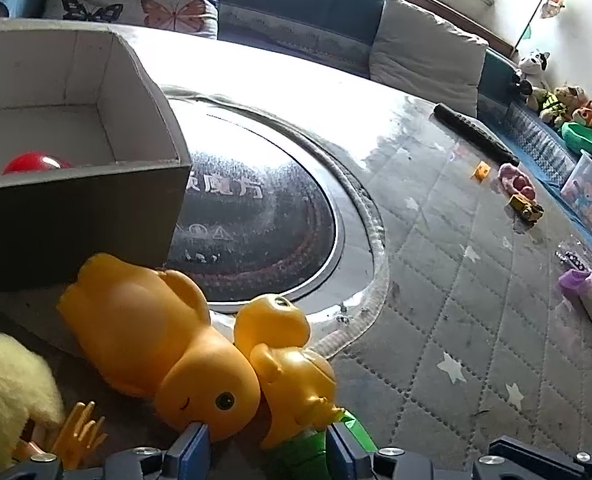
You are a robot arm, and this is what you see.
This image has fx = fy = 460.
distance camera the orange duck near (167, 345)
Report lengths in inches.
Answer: Looks like 6.7 inches.
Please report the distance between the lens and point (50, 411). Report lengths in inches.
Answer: About 5.1 inches.
